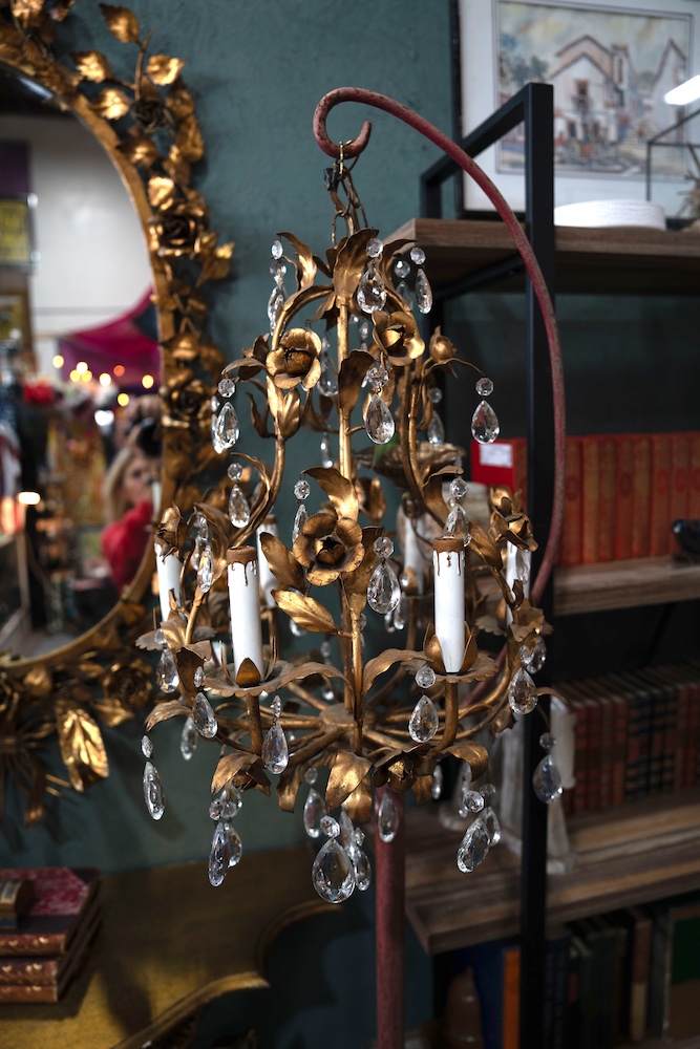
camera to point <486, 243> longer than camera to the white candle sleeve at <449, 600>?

yes

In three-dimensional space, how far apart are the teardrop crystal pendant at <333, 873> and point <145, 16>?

Around 100.0 cm.

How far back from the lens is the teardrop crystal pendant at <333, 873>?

About 82.5 cm.

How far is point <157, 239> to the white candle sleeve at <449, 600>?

roughly 64.5 cm

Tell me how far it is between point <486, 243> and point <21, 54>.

roughly 57.8 cm

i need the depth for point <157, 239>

It's 122.5 cm away.

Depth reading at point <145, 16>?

Roughly 123.0 cm from the viewpoint.

